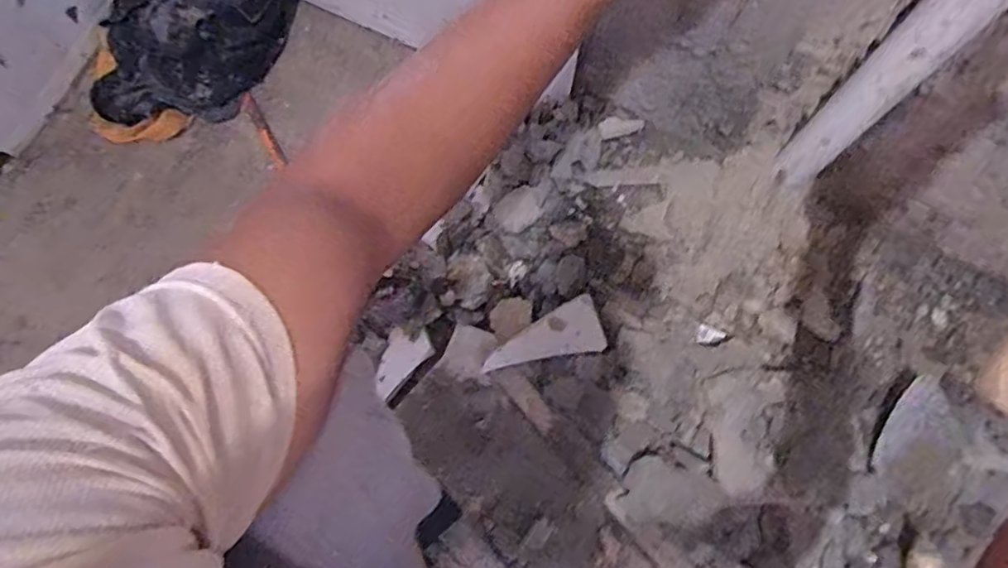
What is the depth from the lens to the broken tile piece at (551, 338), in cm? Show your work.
Edge pixels: (482, 366), (607, 343)
Physical span across the line of sight ~ 13.5 cm
Span in the image = sqrt((607 - 482)**2 + (366 - 343)**2) = 127 px
Focal length ~ 650 px
Distance = focal length * physical span / span in the image = 650 * 13.5 / 127 = 69.1 cm
